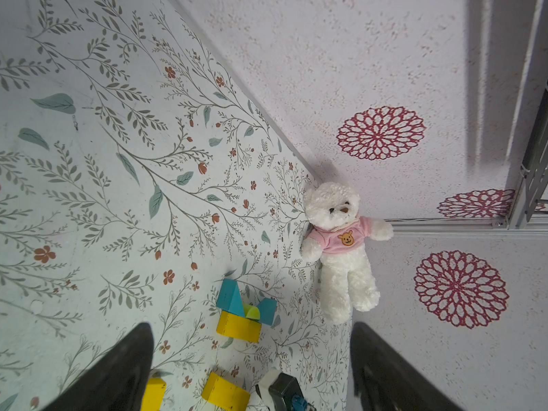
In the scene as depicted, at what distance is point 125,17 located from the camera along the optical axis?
0.266 m

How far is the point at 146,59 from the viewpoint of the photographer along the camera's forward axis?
28.4 cm

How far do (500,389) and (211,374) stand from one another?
2.500ft

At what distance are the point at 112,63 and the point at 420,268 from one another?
95.1cm

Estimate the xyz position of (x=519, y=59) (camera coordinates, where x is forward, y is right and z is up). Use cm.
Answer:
(35.0, 34.2, 19.2)

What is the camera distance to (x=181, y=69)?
12.77 inches

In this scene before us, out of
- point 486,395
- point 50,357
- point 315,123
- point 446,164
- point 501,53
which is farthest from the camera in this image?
point 486,395

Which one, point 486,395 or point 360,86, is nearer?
point 360,86

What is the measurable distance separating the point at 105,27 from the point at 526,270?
3.433ft

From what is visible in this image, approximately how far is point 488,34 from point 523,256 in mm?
649

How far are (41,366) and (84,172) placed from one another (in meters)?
0.171

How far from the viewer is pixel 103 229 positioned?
9.22 inches

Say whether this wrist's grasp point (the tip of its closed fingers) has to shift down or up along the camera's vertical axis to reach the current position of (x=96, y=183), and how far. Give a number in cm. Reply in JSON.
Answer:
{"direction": "up", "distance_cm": 7.2}

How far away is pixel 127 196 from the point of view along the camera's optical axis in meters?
0.256

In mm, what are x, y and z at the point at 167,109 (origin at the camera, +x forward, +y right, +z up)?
(303, -147, 123)

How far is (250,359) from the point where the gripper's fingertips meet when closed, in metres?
0.361

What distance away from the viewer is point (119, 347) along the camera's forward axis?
0.073 meters

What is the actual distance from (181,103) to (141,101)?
0.057 meters

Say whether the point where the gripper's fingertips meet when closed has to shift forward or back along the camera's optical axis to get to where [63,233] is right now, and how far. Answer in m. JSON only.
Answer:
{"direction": "forward", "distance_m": 0.112}

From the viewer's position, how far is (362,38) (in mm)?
355

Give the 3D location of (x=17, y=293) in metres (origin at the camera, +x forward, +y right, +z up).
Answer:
(0.179, -0.220, -0.071)

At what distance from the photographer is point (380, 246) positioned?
0.905m

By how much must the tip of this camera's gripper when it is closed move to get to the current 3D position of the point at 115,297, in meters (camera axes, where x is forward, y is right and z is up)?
(0.143, -0.166, -0.045)

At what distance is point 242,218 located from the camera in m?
0.404

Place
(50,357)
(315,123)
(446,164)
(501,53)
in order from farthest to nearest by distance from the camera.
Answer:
(446,164)
(315,123)
(501,53)
(50,357)

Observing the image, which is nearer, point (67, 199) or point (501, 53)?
point (67, 199)

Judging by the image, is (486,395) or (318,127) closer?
(318,127)
